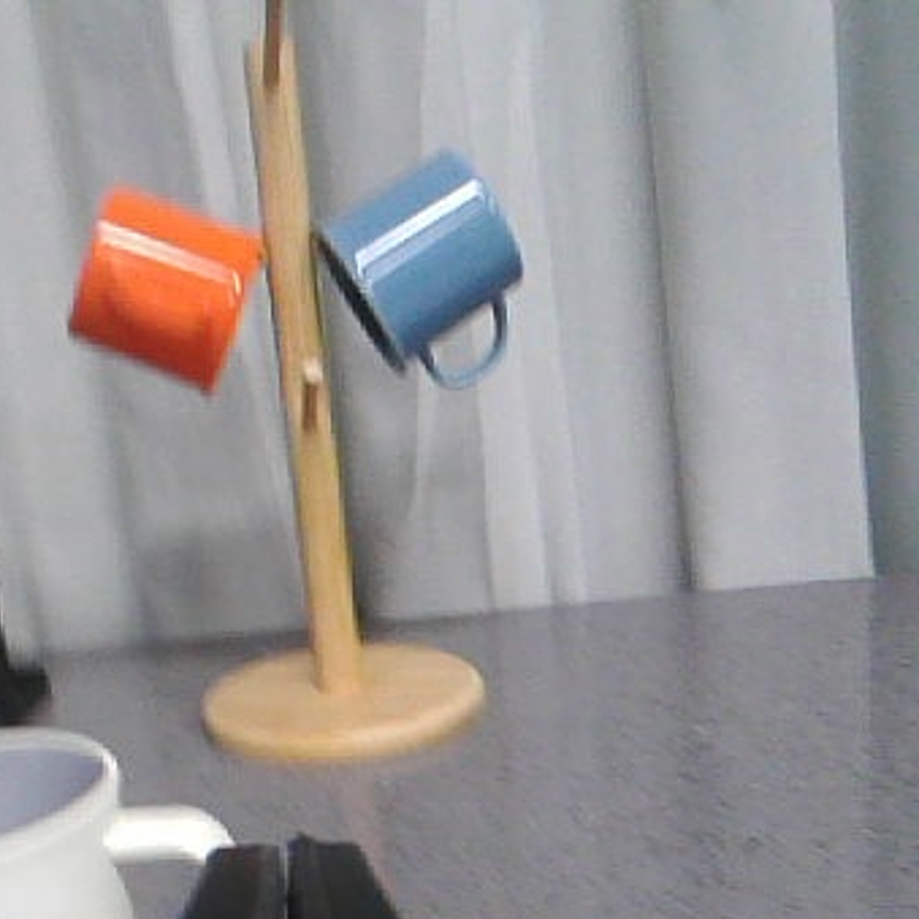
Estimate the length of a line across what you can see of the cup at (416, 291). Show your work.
Real size: about 7.2 cm
Endpoints: (364, 324), (512, 233)
Apparent size = sqrt((512 - 364)^2 + (324 - 233)^2) = 174 px
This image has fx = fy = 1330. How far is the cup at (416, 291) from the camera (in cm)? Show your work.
Distance = focal length * real size / apparent size = 1330 * 7.2 / 174 = 55.0 cm
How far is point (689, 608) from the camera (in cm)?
72.6
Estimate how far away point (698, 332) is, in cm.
71.4
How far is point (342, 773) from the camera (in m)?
0.56
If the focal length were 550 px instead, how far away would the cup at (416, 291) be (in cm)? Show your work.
Distance = focal length * real size / apparent size = 550 * 7.2 / 174 = 22.8 cm
